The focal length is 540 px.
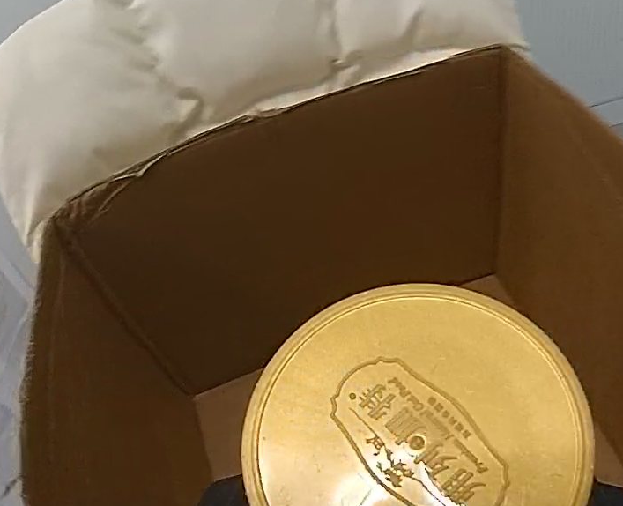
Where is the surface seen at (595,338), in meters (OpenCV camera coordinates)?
(0.181, 0.053, 0.311)

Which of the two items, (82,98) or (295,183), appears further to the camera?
(82,98)

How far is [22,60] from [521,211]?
42.8cm

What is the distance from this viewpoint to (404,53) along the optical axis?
1.567 feet

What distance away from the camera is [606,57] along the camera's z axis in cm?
106.4

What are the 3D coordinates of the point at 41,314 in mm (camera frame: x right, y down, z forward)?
(-135, 27, 245)

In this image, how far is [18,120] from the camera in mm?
404

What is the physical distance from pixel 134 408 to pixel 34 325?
0.354ft

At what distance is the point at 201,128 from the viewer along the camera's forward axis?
0.489 metres

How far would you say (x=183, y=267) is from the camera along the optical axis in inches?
13.56

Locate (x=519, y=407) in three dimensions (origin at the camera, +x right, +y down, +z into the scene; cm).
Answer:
(3.2, 2.4, 7.8)

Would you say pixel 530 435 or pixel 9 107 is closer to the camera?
pixel 530 435

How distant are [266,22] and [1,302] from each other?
123.9 cm

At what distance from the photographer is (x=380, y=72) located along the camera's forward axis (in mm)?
496

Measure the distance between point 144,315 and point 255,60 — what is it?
9.69 inches

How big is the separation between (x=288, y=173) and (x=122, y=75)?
22.0cm

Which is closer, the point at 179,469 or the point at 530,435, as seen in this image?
the point at 530,435

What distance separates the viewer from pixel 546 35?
3.298 ft

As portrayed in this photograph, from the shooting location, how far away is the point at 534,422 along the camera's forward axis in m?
0.076

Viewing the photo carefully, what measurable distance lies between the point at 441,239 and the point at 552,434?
334 mm

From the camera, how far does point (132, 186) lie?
0.969ft

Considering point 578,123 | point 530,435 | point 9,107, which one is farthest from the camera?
point 9,107

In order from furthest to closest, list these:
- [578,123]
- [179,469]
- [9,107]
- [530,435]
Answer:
[9,107]
[179,469]
[578,123]
[530,435]
